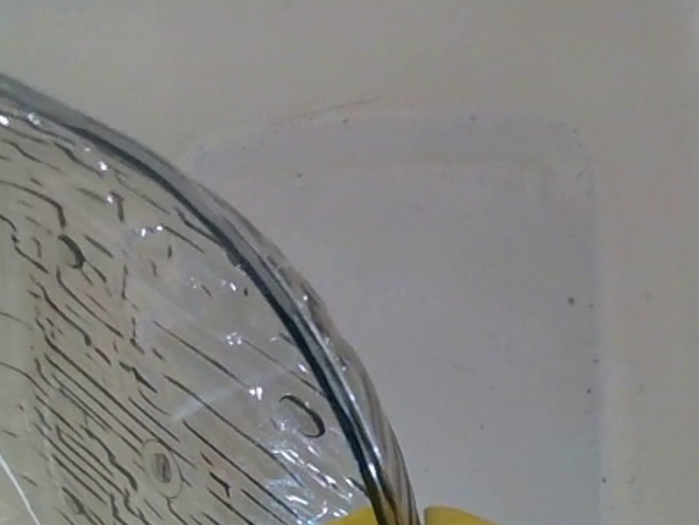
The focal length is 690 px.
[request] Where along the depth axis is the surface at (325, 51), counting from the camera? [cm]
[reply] 29.6 cm
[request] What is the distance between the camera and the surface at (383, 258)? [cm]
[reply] 28.8 cm
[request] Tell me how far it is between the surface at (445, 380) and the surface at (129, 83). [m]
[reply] 0.195 m
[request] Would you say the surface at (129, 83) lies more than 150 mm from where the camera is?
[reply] yes
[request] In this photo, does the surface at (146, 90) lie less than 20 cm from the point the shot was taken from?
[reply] no
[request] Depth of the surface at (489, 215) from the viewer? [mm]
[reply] 275 mm
